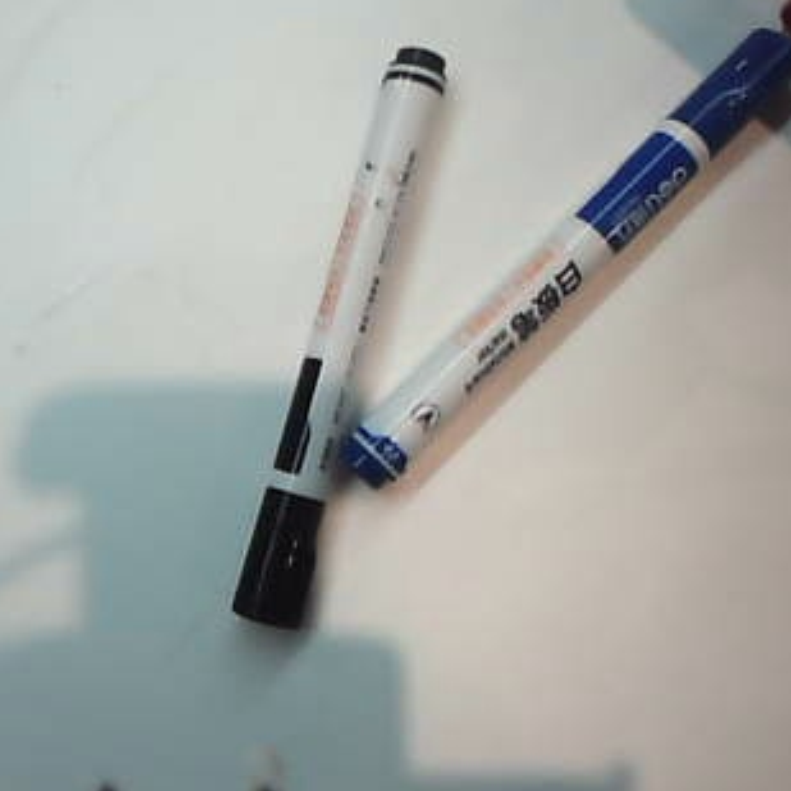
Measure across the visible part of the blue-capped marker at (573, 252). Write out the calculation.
Physical size ≈ 14.5 cm
Opposite edges: (357, 472), (786, 37)
Size in pixels = sqrt((786 - 357)^2 + (472 - 37)^2) = 611 px
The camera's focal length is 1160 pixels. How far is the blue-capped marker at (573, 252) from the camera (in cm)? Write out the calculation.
Distance = focal length * physical size / size in pixels = 1160 * 14.5 / 611 = 27.5 cm
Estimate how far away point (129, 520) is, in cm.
29.2
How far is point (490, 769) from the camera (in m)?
0.276
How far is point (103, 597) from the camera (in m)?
0.291
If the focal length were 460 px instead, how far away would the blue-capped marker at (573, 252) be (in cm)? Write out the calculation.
Distance = focal length * physical size / size in pixels = 460 * 14.5 / 611 = 10.9 cm
